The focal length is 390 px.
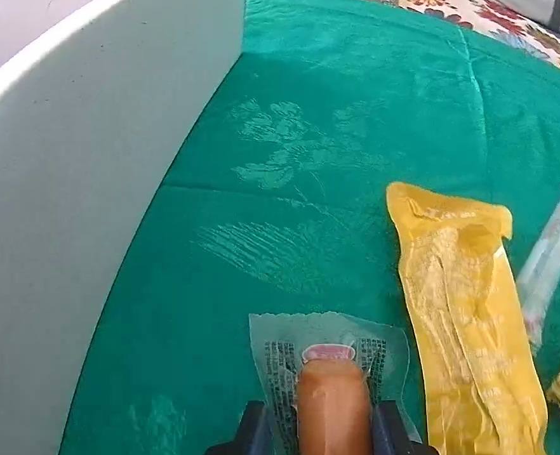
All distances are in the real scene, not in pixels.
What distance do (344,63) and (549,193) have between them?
179 millimetres

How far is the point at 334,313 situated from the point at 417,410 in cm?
5.0

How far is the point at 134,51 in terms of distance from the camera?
0.14 metres

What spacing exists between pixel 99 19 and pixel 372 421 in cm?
15.2

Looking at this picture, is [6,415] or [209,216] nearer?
[6,415]

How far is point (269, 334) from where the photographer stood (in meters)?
0.14

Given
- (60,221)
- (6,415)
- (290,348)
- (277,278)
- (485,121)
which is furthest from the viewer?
(485,121)

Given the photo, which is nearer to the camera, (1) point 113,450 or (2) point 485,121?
(1) point 113,450

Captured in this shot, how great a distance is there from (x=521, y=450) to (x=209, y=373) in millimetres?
116

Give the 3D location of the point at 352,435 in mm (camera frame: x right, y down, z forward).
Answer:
(20, 59, 98)

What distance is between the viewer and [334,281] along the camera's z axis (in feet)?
0.53

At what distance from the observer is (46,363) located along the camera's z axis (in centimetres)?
10.7

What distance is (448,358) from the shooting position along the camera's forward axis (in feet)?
0.41

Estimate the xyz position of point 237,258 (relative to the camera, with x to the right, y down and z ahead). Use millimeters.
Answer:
(-18, 13, 166)

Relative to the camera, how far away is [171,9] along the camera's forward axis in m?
0.15

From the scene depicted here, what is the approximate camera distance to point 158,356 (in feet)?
0.45

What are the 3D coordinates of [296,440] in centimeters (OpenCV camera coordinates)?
(0.4, 6.9, 11.5)

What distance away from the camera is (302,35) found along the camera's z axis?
323mm

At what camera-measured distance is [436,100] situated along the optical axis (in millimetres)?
267

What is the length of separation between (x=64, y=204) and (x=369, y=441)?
0.12m

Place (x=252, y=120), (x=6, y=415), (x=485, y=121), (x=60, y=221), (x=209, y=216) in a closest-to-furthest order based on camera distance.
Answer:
1. (x=6, y=415)
2. (x=60, y=221)
3. (x=209, y=216)
4. (x=252, y=120)
5. (x=485, y=121)

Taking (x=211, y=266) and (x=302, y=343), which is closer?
(x=302, y=343)

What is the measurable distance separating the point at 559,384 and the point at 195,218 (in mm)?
173
